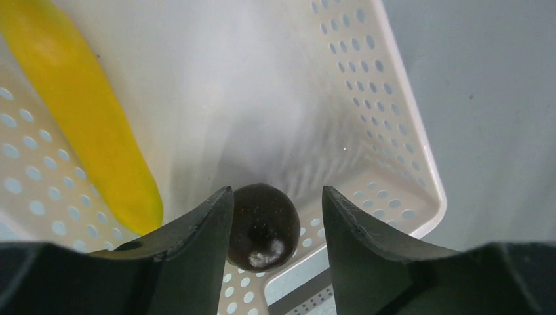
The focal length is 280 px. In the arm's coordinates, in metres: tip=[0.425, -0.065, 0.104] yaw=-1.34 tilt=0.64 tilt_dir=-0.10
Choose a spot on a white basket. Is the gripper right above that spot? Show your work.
White basket: at (250, 79)
Where the gripper would land: (252, 153)
Error right in the picture ≈ -0.001 m
Error up in the picture ≈ 0.059 m
Picture right, in the arm's axes = (cos(yaw), sin(yaw)) = (cos(-1.34), sin(-1.34)) = (0.229, -0.973)
Picture up, in the arm's axes = (-sin(yaw), cos(yaw)) = (0.973, 0.229)
Move = error right × picture right + error up × picture up = -0.001 × (0.229, -0.973) + 0.059 × (0.973, 0.229) = (0.057, 0.014) m
Target = tip + move = (0.425, -0.065) + (0.057, 0.014) = (0.482, -0.051) m
Distance to move = √(0.057² + 0.014²) = 0.059 m
Lined up (within 0.02 m)? 0.059 ≥ 0.02, so no
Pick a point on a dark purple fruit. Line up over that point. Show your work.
Dark purple fruit: at (265, 223)
Where the gripper would land: (252, 153)
Error right in the picture ≈ -0.002 m
Error up in the picture ≈ -0.033 m
Picture right, in the arm's axes = (cos(yaw), sin(yaw)) = (cos(-1.34), sin(-1.34)) = (0.229, -0.973)
Picture up, in the arm's axes = (-sin(yaw), cos(yaw)) = (0.973, 0.229)
Move = error right × picture right + error up × picture up = -0.002 × (0.229, -0.973) + (-0.033) × (0.973, 0.229) = (-0.033, -0.006) m
Target = tip + move = (0.425, -0.065) + (-0.033, -0.006) = (0.392, -0.071) m
Distance to move = √((-0.033)² + (-0.006)²) = 0.034 m
Lined up already (within 0.02 m)? 0.034 ≥ 0.02, so no
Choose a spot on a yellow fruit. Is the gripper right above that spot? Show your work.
Yellow fruit: at (47, 44)
Where the gripper would land: (252, 153)
Error right in the picture ≈ -0.113 m
Error up in the picture ≈ 0.078 m
Picture right, in the arm's axes = (cos(yaw), sin(yaw)) = (cos(-1.34), sin(-1.34)) = (0.229, -0.973)
Picture up, in the arm's axes = (-sin(yaw), cos(yaw)) = (0.973, 0.229)
Move = error right × picture right + error up × picture up = -0.113 × (0.229, -0.973) + 0.078 × (0.973, 0.229) = (0.050, 0.128) m
Target = tip + move = (0.425, -0.065) + (0.050, 0.128) = (0.475, 0.063) m
Distance to move = √(0.050² + 0.128²) = 0.137 m
Lined up (within 0.02 m)? 0.137 ≥ 0.02, so no
